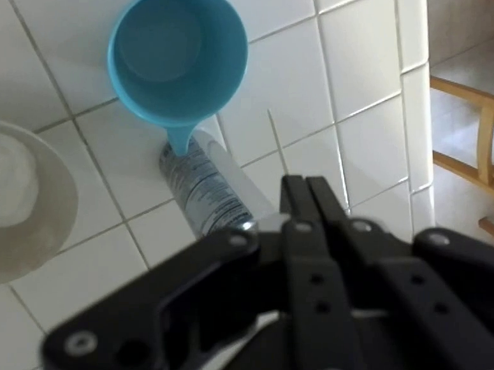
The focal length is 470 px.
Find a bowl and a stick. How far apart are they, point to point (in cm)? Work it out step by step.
Bowl: at (179, 55), depth ≈ 37.0 cm
Stick: at (277, 142), depth ≈ 44.2 cm
Difference across the image ≈ 10.9 cm
Depth difference = 44.2 − 37.0 = 7.2 cm
Distance = √(difference across the image² + depth difference²) = √(10.9² + 7.2²) = 13.1 cm
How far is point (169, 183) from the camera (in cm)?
37.2
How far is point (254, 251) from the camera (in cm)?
11.8
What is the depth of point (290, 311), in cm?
8.8
